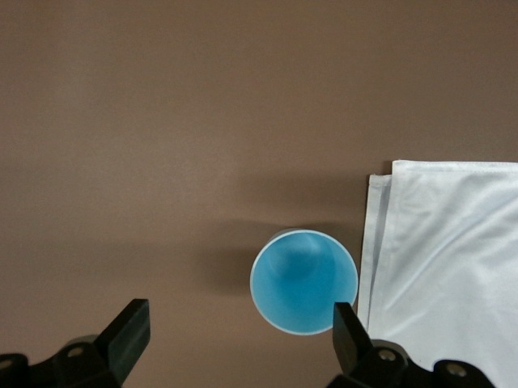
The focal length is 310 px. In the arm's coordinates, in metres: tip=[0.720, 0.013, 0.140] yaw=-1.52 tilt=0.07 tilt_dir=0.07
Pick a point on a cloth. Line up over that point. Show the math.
Cloth: pixel (438, 295)
Where the gripper would land: (251, 259)
Offset right in the picture ≈ 0.182 m
Offset up in the picture ≈ -0.039 m
Picture right, in the arm's axes = (cos(yaw), sin(yaw)) = (cos(-1.52), sin(-1.52)) = (0.051, -0.999)
Picture up, in the arm's axes = (-sin(yaw), cos(yaw)) = (0.999, 0.051)
Move = offset right × picture right + offset up × picture up = 0.182 × (0.051, -0.999) + (-0.039) × (0.999, 0.051) = (-0.030, -0.184) m
Goal = tip + move = (0.720, 0.013) + (-0.030, -0.184) = (0.690, -0.171) m
Length of the move = √((-0.030)² + (-0.184)²) = 0.186 m
Lined up already (within 0.02 m)? 0.186 ≥ 0.02, so no
